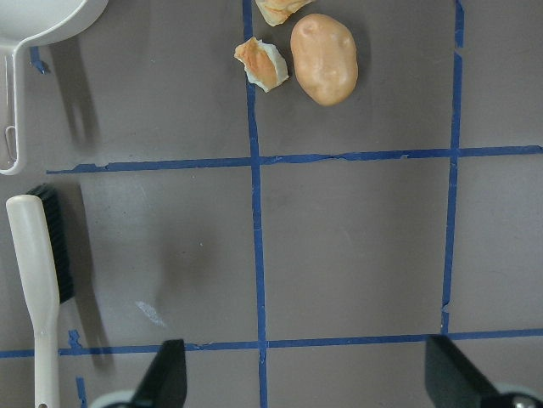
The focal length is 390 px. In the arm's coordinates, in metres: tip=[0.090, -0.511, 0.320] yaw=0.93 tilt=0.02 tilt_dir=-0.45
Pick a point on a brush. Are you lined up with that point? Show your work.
Brush: at (35, 217)
Where the gripper would land: (282, 217)
Offset right in the picture ≈ -0.269 m
Offset up in the picture ≈ 0.015 m
Picture right, in the arm's axes = (cos(yaw), sin(yaw)) = (cos(0.93), sin(0.93)) = (0.598, 0.802)
Picture up, in the arm's axes = (-sin(yaw), cos(yaw)) = (-0.802, 0.598)
Move = offset right · picture right + offset up · picture up = -0.269 · (0.598, 0.802) + 0.015 · (-0.802, 0.598) = (-0.173, -0.207) m
Goal = tip + move = (0.090, -0.511) + (-0.173, -0.207) = (-0.083, -0.718) m
Distance to move = √((-0.173)² + (-0.207)²) = 0.270 m
Lined up (within 0.02 m)? 0.270 ≥ 0.02, so no
